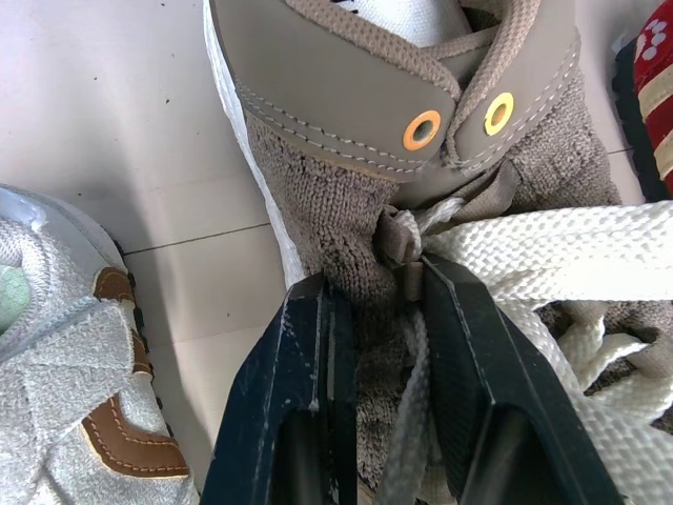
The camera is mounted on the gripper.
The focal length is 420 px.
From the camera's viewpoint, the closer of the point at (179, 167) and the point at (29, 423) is the point at (29, 423).
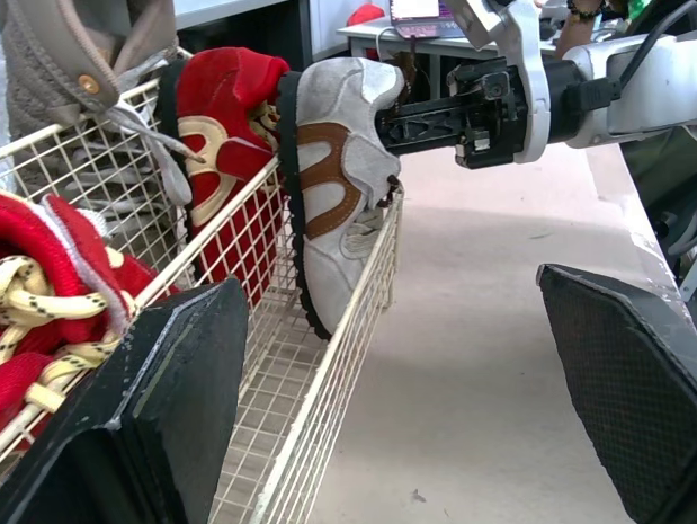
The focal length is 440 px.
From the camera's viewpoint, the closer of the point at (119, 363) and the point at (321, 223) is the point at (119, 363).
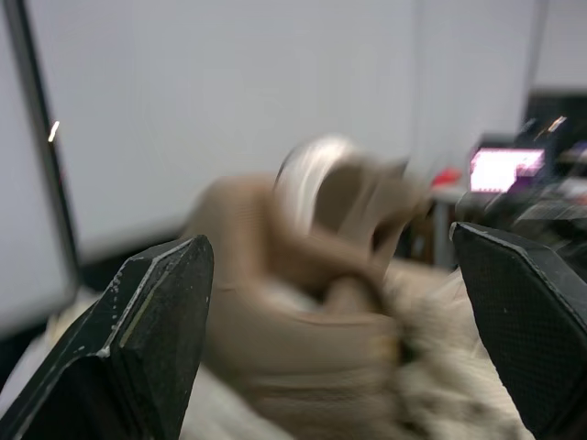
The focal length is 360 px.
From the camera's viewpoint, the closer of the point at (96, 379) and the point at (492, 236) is the point at (96, 379).
